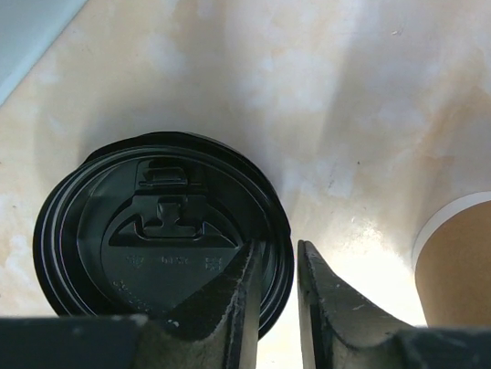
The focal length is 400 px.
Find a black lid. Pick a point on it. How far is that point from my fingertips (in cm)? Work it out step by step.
Where the fingertips would meet: pixel (278, 251), depth ≈ 14.9 cm
Black lid: pixel (151, 216), depth ≈ 14.8 cm
Forward = object depth - fingertip depth = 14.8 - 14.9 = -0.1 cm
Right of the fingertips ≈ -4.7 cm
Down from the fingertips ≈ -1.3 cm
Total distance = √(forward² + right² + down²) = √((-0.1)² + (-4.7)² + (-1.3)²) = 4.9 cm
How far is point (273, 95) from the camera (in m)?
0.152
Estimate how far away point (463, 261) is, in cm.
14.2
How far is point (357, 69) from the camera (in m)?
0.148
